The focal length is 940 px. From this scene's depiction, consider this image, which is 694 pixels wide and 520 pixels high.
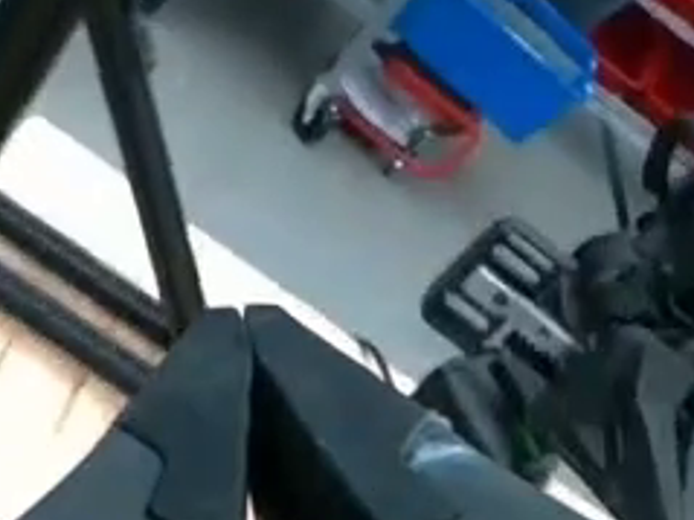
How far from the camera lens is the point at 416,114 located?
2.633 metres

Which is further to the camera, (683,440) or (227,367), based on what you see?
(683,440)

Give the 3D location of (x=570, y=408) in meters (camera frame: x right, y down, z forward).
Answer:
(0.078, 0.053, 0.374)

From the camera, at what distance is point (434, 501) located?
6.7 cm

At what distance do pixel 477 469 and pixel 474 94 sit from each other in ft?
8.013

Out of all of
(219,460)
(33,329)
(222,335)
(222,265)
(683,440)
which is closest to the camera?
(219,460)

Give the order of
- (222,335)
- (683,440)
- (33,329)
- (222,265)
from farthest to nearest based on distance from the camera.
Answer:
(222,265) → (33,329) → (683,440) → (222,335)

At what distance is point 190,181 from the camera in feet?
6.888

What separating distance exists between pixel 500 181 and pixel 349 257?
94.5cm

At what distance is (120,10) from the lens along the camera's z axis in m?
0.449

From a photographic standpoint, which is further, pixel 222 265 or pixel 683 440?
pixel 222 265

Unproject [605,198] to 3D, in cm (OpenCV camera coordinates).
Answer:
(86.4, -22.0, 350.7)

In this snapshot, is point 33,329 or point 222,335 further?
point 33,329

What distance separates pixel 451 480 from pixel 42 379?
523 millimetres

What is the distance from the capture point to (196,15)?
2.581 metres

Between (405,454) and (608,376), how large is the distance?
310 millimetres

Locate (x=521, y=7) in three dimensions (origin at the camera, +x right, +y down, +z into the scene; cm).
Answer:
(43.1, -64.9, 250.5)

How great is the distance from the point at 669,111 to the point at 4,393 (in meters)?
3.255

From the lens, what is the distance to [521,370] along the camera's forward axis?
0.394 meters

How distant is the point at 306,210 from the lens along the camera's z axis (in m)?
2.314

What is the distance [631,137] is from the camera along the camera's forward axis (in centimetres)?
360.4

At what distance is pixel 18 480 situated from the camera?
1.648ft
